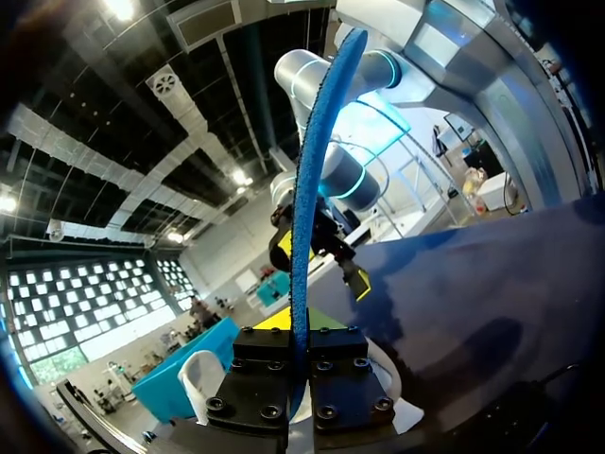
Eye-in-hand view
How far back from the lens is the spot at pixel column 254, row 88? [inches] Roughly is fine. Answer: 175in
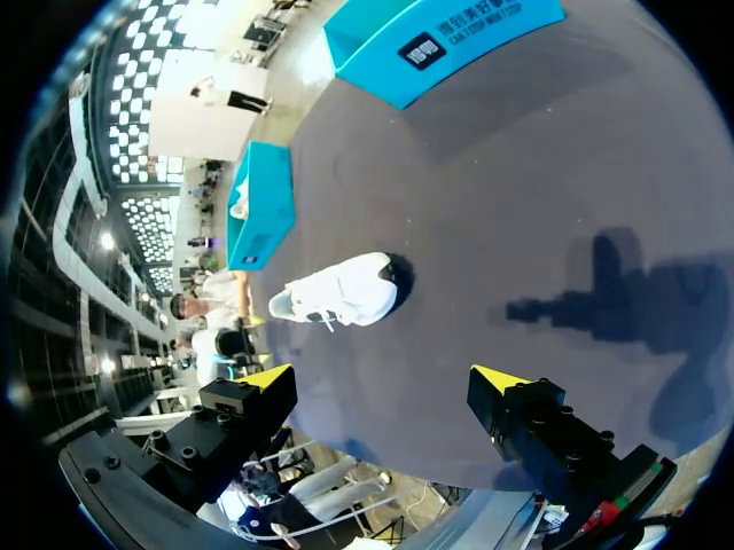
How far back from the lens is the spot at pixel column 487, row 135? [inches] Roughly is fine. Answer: 10in
